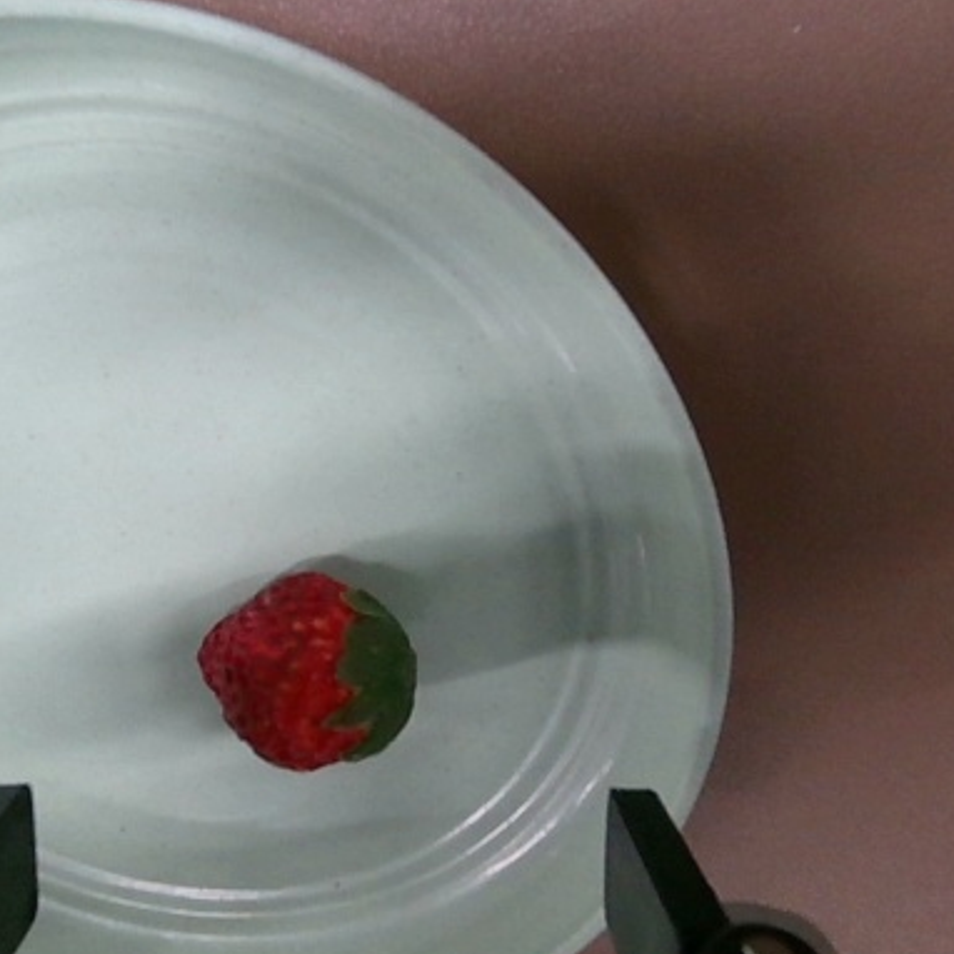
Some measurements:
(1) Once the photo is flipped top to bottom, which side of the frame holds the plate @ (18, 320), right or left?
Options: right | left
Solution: left
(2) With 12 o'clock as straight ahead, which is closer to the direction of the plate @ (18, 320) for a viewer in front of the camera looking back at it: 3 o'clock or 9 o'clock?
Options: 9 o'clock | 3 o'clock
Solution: 3 o'clock
